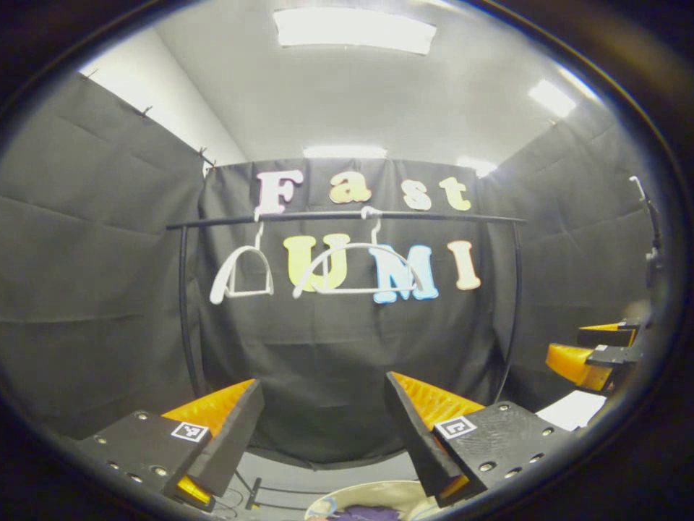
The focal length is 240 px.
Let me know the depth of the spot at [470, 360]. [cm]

111.6

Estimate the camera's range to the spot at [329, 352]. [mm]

1036

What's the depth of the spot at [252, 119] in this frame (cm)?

210.1

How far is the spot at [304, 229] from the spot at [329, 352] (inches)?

29.6

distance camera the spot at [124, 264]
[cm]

65.6

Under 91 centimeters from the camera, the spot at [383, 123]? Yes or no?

no

